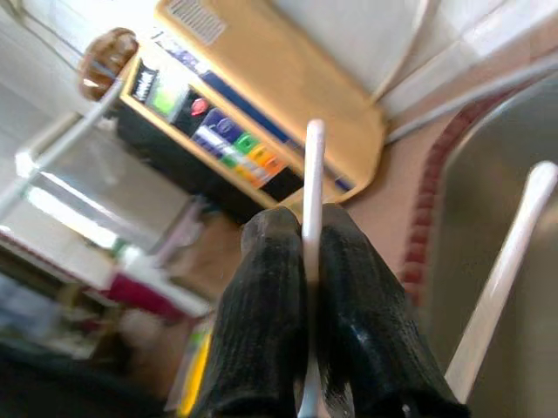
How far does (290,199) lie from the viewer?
42.3cm

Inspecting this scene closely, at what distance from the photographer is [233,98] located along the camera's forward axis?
34.2 centimetres

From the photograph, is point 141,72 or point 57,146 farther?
point 57,146

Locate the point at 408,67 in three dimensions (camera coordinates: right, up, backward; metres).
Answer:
(0.158, 0.163, -0.419)

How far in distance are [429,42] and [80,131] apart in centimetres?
42.7

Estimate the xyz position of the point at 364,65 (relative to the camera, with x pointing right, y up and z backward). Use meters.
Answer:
(0.111, 0.174, -0.441)

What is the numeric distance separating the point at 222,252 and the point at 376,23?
1.128 ft

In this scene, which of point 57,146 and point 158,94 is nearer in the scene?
point 158,94

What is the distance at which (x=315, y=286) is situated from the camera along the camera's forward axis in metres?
0.074

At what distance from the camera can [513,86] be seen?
0.315m

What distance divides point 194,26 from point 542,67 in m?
0.302

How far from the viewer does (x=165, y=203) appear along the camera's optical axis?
0.497 m

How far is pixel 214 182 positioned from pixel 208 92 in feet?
0.474

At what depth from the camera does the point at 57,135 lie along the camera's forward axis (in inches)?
17.56

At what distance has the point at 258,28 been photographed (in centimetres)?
36.1

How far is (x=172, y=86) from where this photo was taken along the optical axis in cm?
36.1

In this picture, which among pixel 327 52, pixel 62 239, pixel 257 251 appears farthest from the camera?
pixel 62 239

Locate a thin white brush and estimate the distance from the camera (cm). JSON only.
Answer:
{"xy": [312, 218], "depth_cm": 7.9}
